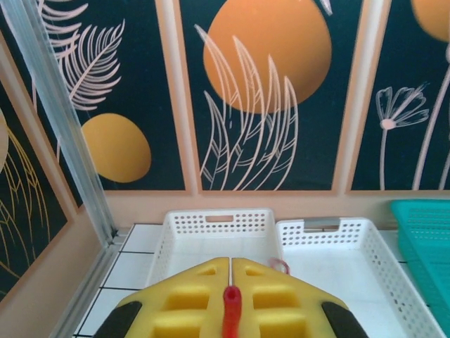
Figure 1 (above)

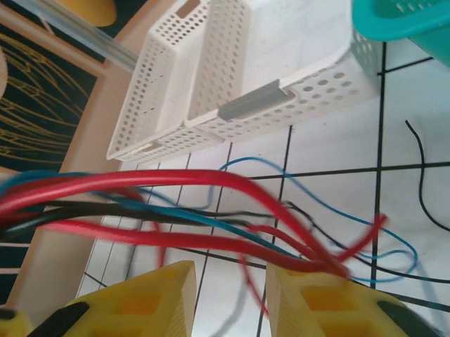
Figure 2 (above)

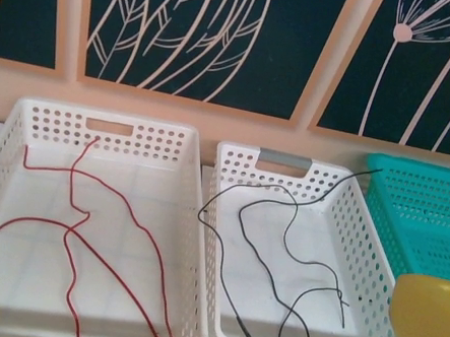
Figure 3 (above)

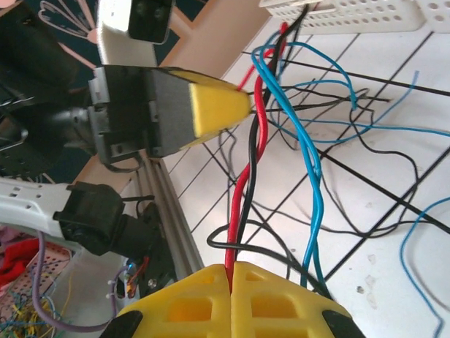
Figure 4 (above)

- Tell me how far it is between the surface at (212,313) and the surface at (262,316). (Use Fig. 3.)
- 0.118 m.
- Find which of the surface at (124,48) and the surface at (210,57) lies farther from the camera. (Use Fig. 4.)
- The surface at (210,57).
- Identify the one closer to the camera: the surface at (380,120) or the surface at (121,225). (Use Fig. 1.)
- The surface at (380,120).
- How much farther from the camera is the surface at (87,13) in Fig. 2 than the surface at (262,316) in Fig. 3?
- 0.207 m.
